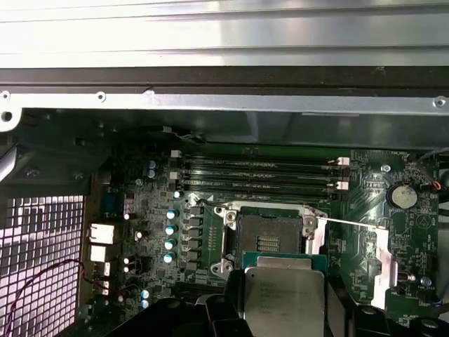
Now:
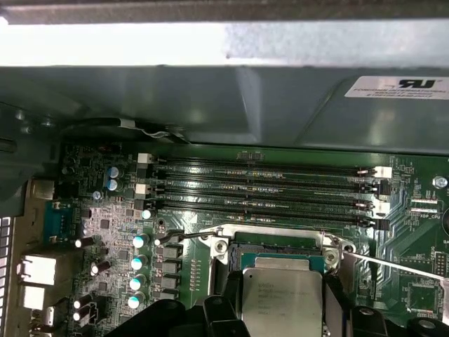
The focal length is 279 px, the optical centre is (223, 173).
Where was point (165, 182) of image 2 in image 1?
[189, 171]
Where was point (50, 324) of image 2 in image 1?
[107, 275]
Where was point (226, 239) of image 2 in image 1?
[234, 211]
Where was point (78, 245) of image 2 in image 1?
[127, 218]
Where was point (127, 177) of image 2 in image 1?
[161, 168]
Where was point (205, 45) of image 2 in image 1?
[233, 103]
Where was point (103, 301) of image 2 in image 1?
[144, 259]
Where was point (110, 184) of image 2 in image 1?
[149, 173]
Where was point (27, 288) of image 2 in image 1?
[92, 247]
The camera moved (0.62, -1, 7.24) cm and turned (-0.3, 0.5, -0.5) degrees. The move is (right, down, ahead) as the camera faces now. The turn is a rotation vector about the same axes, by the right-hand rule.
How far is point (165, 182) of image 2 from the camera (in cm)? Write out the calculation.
Match in image 1: (189, 171)
Lens distortion: small
Corrected for the turn = (189, 171) rotated by (0.3, -0.5, 0.5) degrees = (187, 169)
Shift in x = 187 − 165 = 22 px
Pixels from centre = 187 − 223 = -36 px
Depth = (focal length × move right − pixels from centre × move ahead) ÷ shift = (279 × 0.62 − (-36) × 7.24) ÷ 22 = (172.98 − (-260.64)) ÷ 22 = 433.62 ÷ 22 = 19.7 cm
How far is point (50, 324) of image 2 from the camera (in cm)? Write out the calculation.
Match in image 1: (107, 275)
Lens distortion: small
Corrected for the turn = (107, 275) rotated by (0.3, -0.5, 0.5) degrees = (103, 273)
Shift in x = 103 − 50 = 53 px
Pixels from centre = 103 − 223 = -120 px
Depth = (focal length × move right − pixels from centre × move ahead) ÷ shift = (279 × 0.62 − (-120) × 7.24) ÷ 53 = (172.98 − (-868.8)) ÷ 53 = 1041.78 ÷ 53 = 19.7 cm
